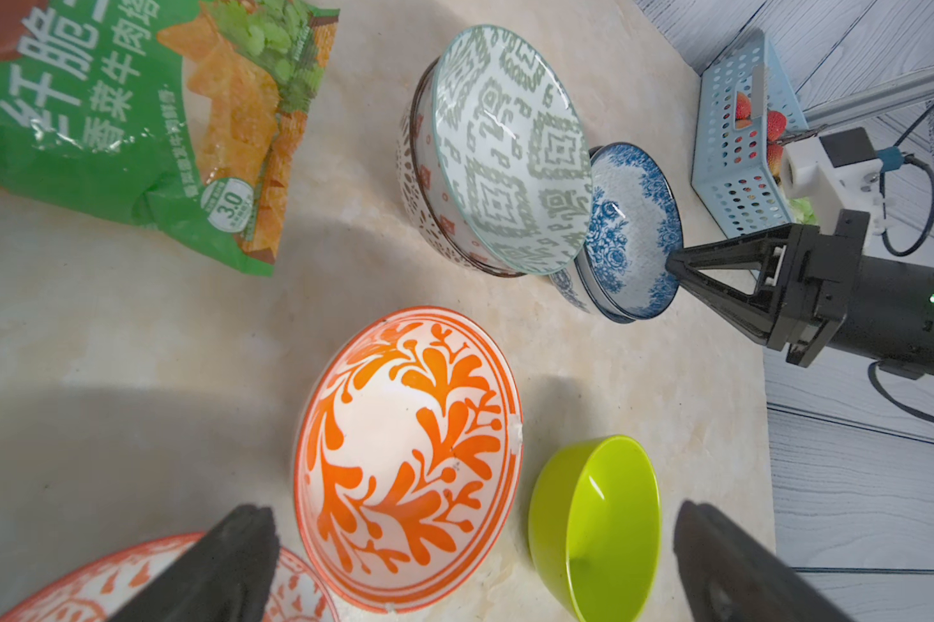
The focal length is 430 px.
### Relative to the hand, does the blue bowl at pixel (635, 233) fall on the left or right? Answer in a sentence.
To center on the blue bowl at pixel (635, 233), the arm must translate right.

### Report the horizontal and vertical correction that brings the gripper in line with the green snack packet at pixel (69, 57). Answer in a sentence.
Before approaching the green snack packet at pixel (69, 57), the arm must first move 12.1 centimetres left and 8.3 centimetres up.

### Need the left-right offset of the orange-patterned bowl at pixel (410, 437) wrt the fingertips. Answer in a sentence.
The left-right offset of the orange-patterned bowl at pixel (410, 437) with respect to the end effector is 2.5 centimetres left.

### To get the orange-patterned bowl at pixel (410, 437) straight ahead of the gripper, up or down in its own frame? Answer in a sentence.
To aim directly at the orange-patterned bowl at pixel (410, 437), the end effector must shift, in its own frame, down.

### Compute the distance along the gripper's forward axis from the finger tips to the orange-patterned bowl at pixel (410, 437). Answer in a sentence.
The approach depth from the fingertips to the orange-patterned bowl at pixel (410, 437) is about 10.0 centimetres.

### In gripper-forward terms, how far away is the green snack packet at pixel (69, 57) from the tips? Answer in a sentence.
The gripper's remaining advance to be level with the green snack packet at pixel (69, 57) is 8.4 centimetres.

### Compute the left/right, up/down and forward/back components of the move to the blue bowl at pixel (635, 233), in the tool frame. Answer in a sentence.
The fingertips will meet the blue bowl at pixel (635, 233) after a gripper-frame move of 13.4 centimetres right, 3.6 centimetres down and 23.7 centimetres forward.

